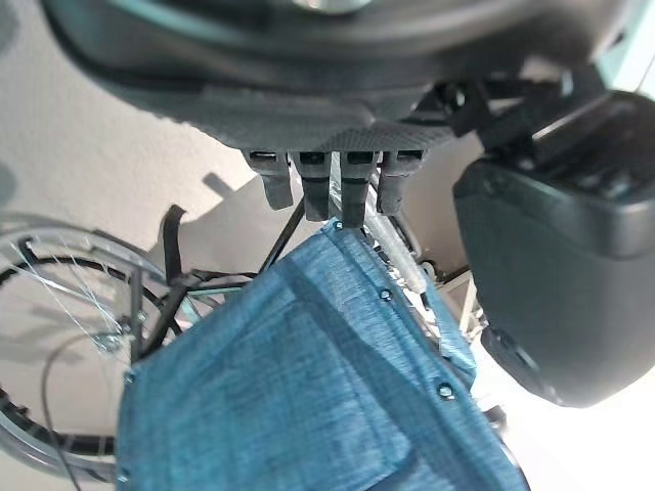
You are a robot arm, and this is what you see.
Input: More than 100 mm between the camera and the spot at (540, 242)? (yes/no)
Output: No
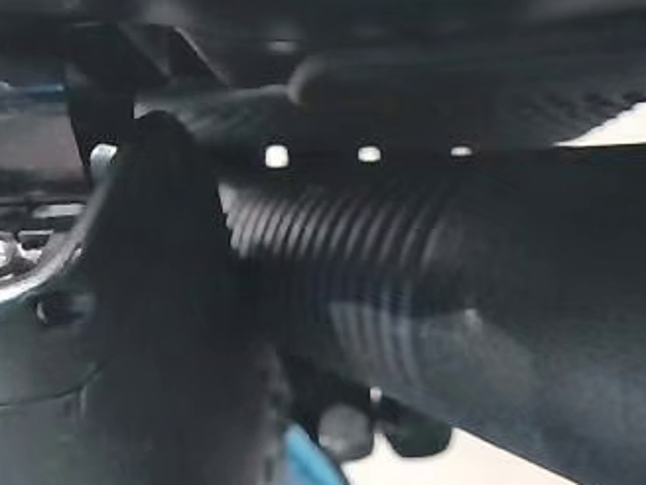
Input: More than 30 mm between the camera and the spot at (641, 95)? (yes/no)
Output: Yes
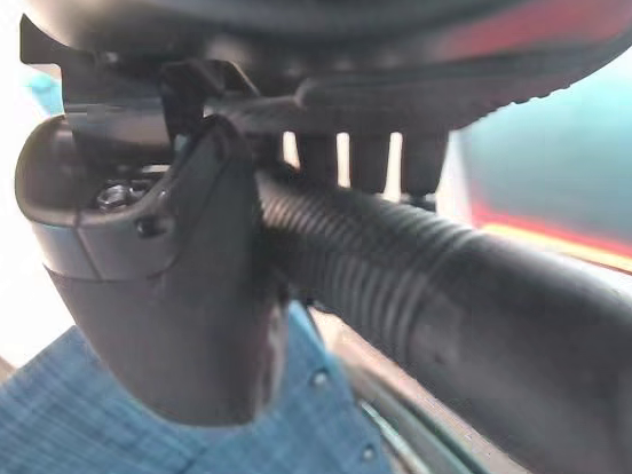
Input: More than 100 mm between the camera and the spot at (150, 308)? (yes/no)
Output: No
